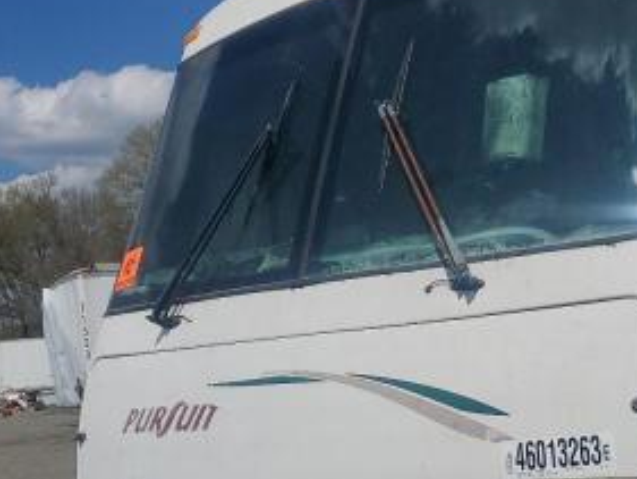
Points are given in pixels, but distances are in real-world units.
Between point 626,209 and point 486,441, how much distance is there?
764mm

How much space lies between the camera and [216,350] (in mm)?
4114

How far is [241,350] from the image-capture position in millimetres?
4027

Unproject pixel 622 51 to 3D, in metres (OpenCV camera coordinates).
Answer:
(0.90, -0.56, 3.66)

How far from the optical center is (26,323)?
75432mm

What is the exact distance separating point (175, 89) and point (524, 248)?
81.4 inches

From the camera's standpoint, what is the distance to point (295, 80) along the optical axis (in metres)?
4.46

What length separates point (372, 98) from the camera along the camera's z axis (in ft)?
13.6

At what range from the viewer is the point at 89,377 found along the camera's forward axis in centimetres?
462

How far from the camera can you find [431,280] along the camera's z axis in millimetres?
3684

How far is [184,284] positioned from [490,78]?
1.31 metres

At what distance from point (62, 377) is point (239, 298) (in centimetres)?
2406

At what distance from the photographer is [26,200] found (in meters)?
75.1

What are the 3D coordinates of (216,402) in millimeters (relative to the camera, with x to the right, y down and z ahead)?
(-322, 520, 3993)

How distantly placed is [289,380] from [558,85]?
1.21 m

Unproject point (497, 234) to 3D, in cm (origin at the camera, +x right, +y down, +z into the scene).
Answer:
(53, -1, 366)

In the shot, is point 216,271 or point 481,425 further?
point 216,271

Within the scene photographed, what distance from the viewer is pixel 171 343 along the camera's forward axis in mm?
4310

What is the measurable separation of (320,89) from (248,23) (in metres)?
0.65

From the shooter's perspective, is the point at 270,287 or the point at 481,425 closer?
the point at 481,425
